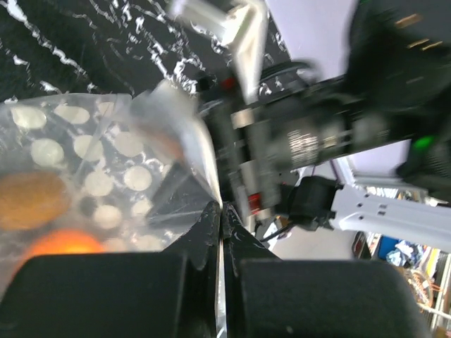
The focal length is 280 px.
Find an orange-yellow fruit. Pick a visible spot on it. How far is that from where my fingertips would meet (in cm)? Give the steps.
Where the fingertips would meet: pixel (223, 207), depth ~ 14.9 cm
Orange-yellow fruit: pixel (33, 197), depth ~ 26.6 cm
Ahead = object depth - fingertip depth = 26.6 - 14.9 = 11.7 cm
Right of the fingertips ~ -18.7 cm
Down from the fingertips ~ 0.6 cm
Total distance = sqrt(ahead**2 + right**2 + down**2) = sqrt(11.7**2 + (-18.7)**2 + 0.6**2) = 22.1 cm
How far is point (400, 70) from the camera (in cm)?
12.3
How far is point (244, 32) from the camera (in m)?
0.14
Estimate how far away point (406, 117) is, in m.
0.17
